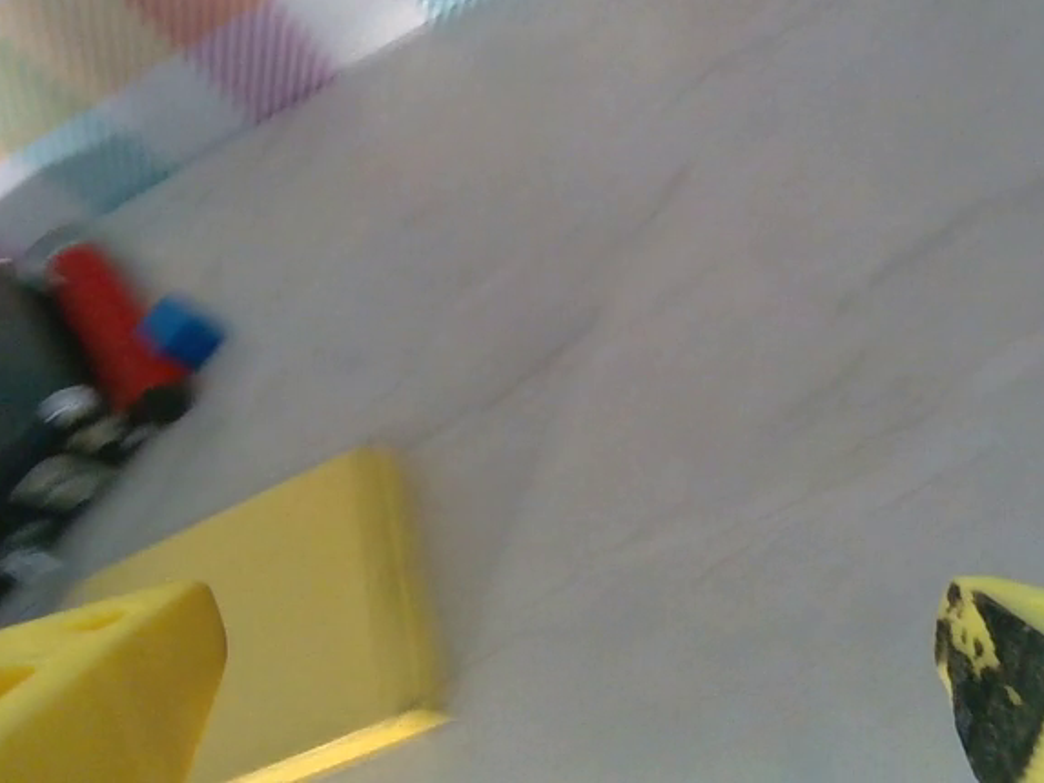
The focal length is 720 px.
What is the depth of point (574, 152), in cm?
44.0
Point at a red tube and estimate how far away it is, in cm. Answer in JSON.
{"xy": [146, 386], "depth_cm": 44.8}
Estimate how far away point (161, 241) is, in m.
0.572
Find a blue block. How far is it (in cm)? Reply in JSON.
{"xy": [183, 335], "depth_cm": 47.0}
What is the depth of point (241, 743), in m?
0.321
